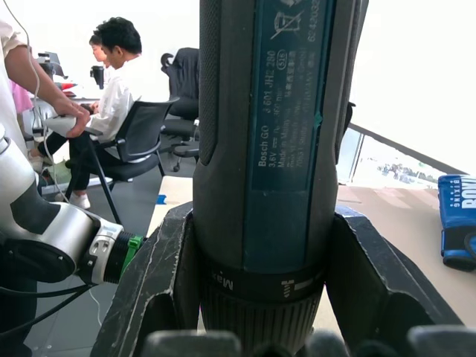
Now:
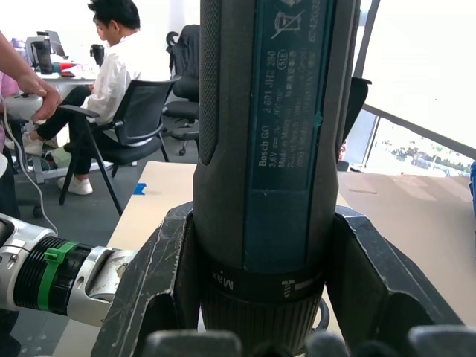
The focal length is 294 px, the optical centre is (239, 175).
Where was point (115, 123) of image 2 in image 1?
[118, 141]
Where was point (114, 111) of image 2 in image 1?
[117, 129]
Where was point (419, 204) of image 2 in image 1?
[397, 212]
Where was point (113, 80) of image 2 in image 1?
[116, 101]
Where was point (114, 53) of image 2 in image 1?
[118, 76]
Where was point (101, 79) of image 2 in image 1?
[105, 100]
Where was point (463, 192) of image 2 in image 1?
[434, 201]
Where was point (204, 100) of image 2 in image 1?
on the gripper
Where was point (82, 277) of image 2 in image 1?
hidden
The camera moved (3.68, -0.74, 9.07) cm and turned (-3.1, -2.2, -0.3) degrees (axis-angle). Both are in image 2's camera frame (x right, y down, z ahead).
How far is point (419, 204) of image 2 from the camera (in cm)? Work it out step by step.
Same point in image 1: (397, 212)
Lens distortion: small
Without the rotation = (397, 212) rotated by (3.1, 2.2, 0.3) degrees = (411, 197)
Shift in x = 411 − 419 = -8 px, too small to triangulate
Depth by eye ≈ 55.9 cm
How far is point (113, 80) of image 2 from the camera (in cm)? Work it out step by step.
Same point in image 1: (116, 101)
Lens distortion: small
Without the rotation = (116, 101) rotated by (3.1, 2.2, 0.3) degrees = (128, 84)
Shift in x = 128 − 113 = 15 px
Pixels from centre = 128 − 239 = -111 px
Depth = (focal length × move right − pixels from centre × move ahead) ÷ shift = (294 × 3.68 − (-111) × 9.07) ÷ 15 = (1081.92 − (-1006.77)) ÷ 15 = 2088.69 ÷ 15 = 139.2 cm
